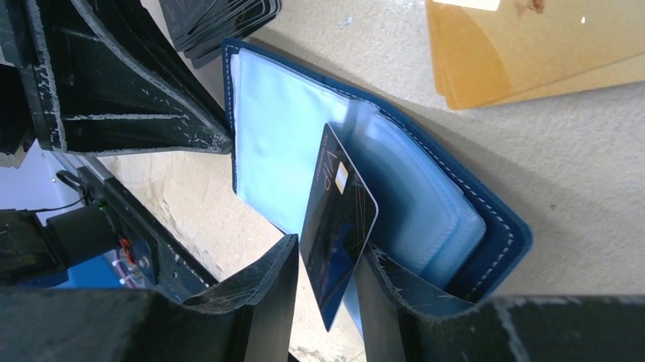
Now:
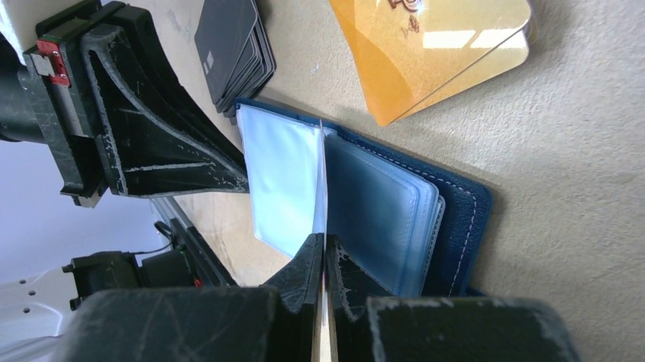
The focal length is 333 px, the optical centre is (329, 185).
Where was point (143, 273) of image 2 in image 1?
[51, 235]
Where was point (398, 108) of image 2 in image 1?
[484, 95]
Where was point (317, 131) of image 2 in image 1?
[350, 102]
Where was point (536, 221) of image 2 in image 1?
[605, 222]
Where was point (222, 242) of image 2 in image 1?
[163, 201]
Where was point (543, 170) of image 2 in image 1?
[628, 177]
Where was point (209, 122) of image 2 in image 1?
[182, 63]
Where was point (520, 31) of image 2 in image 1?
out of view
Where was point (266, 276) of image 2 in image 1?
[228, 242]
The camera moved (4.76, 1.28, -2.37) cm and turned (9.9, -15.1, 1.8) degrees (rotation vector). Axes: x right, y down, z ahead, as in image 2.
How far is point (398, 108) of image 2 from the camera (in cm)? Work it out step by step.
Same point in image 1: (484, 95)
Lens distortion: small
Corrected for the turn = (484, 95) rotated by (-9.9, 15.1, -1.8) degrees = (598, 138)
Shift in x = 598 - 398 = 200 px
Pixels from centre = 598 - 329 = 269 px
Depth = (focal length * move right - pixels from centre * move ahead) / shift = (333 * 4.76 - 269 * (-2.37)) / 200 = (1585.08 - (-637.53)) / 200 = 2222.61 / 200 = 11.1 cm
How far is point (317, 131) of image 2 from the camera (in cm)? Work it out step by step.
Same point in image 1: (350, 102)
Lens distortion: small
Corrected for the turn = (350, 102) rotated by (-9.9, 15.1, -1.8) degrees = (438, 157)
Shift in x = 438 - 317 = 121 px
Pixels from centre = 438 - 329 = 109 px
Depth = (focal length * move right - pixels from centre * move ahead) / shift = (333 * 4.76 - 109 * (-2.37)) / 121 = (1585.08 - (-258.33)) / 121 = 1843.41 / 121 = 15.2 cm
